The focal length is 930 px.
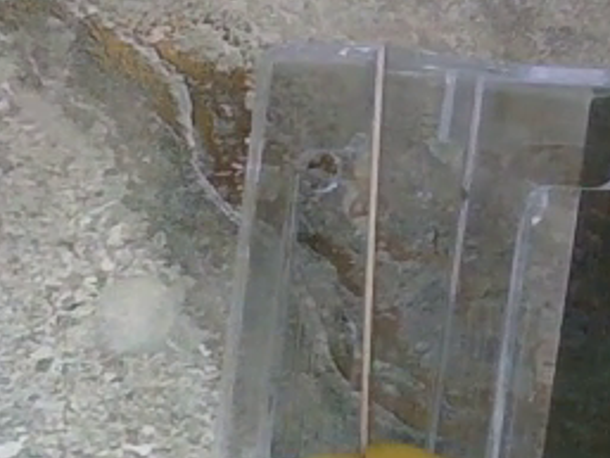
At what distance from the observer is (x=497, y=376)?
0.167 meters

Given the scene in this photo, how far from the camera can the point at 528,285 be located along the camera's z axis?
163 mm

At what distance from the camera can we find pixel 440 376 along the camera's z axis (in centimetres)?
16.3

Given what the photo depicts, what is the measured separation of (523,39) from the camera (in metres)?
0.157

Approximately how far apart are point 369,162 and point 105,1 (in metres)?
0.049

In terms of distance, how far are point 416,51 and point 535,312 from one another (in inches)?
1.93

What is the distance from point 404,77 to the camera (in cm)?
15.2

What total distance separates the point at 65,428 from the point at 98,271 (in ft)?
0.080

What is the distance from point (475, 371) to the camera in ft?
0.543

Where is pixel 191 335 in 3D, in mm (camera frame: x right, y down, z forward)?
(-18, 16, 148)

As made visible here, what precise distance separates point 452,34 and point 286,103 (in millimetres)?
31

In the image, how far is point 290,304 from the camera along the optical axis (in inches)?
6.00

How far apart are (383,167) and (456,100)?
0.68 inches

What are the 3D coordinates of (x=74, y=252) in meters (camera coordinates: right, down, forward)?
(-0.034, 0.003, 0.140)

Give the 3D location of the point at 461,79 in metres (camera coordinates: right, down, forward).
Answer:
(0.027, -0.025, 0.155)

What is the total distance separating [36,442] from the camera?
144 mm

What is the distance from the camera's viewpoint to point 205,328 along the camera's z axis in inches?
5.86

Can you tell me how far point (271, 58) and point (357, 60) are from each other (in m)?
0.014
